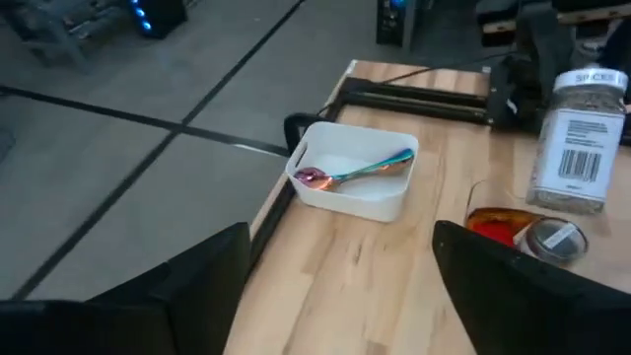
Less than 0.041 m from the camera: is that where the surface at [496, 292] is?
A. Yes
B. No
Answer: B
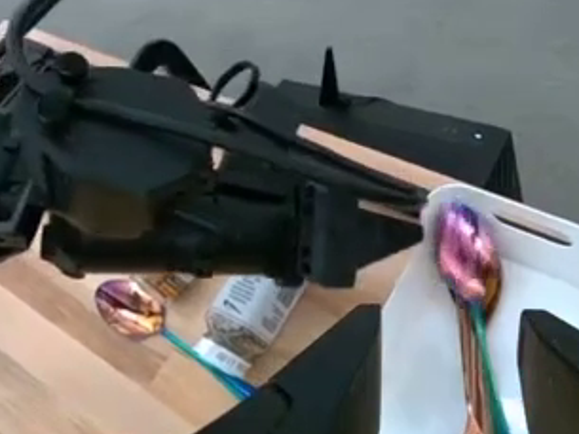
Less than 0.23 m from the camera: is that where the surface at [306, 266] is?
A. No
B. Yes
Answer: A
